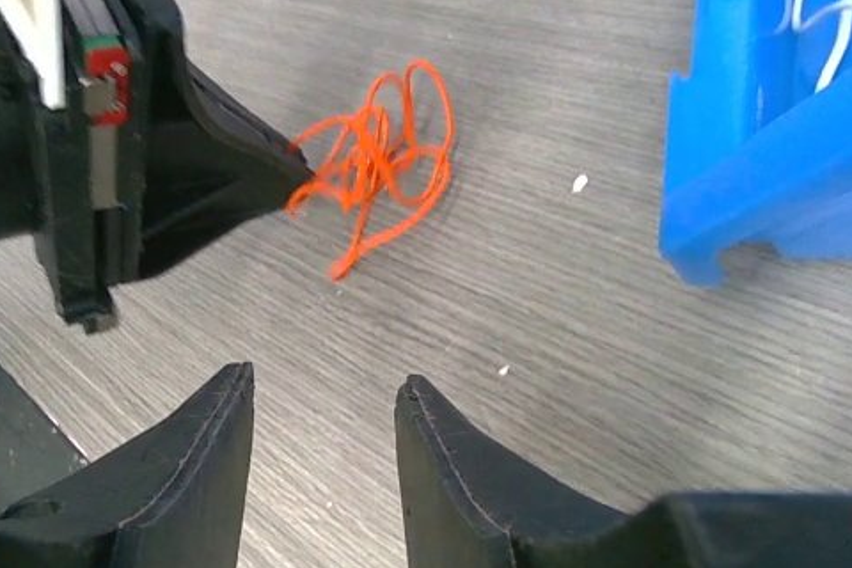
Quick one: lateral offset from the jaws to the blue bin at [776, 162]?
right 6.9 cm

